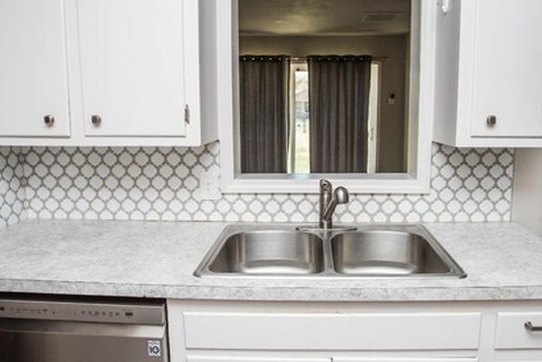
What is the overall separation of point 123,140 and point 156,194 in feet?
1.23

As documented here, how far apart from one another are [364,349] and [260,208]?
762 millimetres

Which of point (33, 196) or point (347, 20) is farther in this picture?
point (347, 20)

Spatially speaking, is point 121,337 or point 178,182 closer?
point 121,337

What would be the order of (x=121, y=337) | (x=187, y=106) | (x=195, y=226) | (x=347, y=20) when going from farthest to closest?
(x=347, y=20)
(x=195, y=226)
(x=187, y=106)
(x=121, y=337)

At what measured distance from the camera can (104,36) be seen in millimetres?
1412

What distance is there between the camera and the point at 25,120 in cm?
150

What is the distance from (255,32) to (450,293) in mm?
4810

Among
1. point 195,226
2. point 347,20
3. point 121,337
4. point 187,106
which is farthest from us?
point 347,20

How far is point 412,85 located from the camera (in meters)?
1.71

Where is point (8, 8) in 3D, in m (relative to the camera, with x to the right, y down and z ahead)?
(-0.90, -0.60, 1.44)

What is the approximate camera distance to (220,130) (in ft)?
5.64

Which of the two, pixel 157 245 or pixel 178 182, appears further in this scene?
pixel 178 182

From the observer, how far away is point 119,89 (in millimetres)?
1438

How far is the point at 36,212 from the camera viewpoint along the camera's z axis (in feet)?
6.14

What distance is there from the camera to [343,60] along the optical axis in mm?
5542

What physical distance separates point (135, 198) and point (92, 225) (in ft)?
0.64

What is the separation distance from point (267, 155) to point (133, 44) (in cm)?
455

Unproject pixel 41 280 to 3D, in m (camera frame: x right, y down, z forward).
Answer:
(-0.66, 0.29, 1.23)

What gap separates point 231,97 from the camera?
5.59 feet

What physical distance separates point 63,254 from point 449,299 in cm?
125

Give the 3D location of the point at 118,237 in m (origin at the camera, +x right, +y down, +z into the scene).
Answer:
(-0.58, 0.21, 1.60)

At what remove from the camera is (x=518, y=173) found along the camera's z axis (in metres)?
1.62
